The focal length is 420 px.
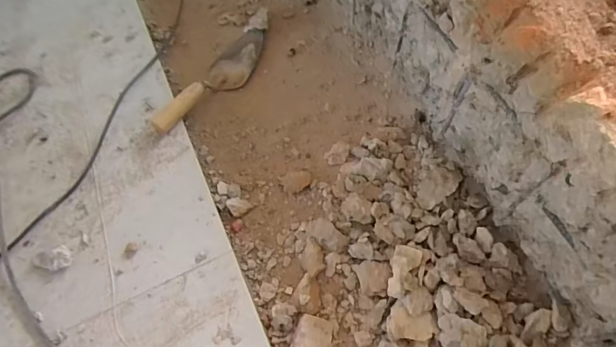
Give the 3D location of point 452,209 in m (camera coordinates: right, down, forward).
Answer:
(0.219, 0.055, 0.640)

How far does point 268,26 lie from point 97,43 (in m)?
0.359

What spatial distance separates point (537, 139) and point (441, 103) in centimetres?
18.5

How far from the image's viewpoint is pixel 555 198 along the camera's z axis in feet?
1.636

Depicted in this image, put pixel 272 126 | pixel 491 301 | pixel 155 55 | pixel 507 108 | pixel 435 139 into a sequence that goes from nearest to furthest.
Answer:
pixel 507 108 → pixel 491 301 → pixel 435 139 → pixel 272 126 → pixel 155 55

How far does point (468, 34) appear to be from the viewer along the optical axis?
544mm

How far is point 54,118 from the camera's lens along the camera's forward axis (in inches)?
31.57

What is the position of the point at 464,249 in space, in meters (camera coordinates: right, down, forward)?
(0.226, 0.110, 0.609)

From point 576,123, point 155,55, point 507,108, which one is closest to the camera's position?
point 576,123

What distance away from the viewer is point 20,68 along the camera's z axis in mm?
856

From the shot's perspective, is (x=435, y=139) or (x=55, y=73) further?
(x=55, y=73)

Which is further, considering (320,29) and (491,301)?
(320,29)

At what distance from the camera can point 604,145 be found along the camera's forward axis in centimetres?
41.6

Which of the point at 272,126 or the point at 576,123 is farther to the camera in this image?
the point at 272,126

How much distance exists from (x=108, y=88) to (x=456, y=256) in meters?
0.698

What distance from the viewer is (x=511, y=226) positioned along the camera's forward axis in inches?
24.00

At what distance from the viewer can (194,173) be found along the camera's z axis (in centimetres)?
73.7

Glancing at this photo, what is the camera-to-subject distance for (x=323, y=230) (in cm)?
66.7

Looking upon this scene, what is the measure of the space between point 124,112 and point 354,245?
496mm

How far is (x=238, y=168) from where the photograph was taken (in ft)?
2.506

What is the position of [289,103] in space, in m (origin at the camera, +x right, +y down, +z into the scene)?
(-0.036, -0.134, 0.804)

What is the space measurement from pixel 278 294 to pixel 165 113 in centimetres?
37.8

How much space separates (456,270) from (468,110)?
22.2 cm
